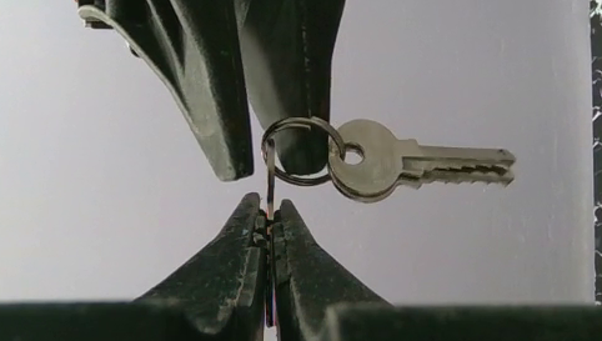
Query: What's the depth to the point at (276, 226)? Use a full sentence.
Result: The range from the camera to the point at (276, 226) is 0.124 m.
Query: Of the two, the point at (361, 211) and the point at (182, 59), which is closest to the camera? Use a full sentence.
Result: Between the point at (361, 211) and the point at (182, 59), the one closer to the camera is the point at (182, 59).
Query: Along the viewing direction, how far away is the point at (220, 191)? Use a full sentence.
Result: Relative to the camera, the point at (220, 191) sits at a depth of 0.701 m.
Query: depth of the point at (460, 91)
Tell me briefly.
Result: The point at (460, 91) is at a depth of 0.718 m.
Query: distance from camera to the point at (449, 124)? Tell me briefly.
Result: The point at (449, 124) is at a depth of 0.713 m.
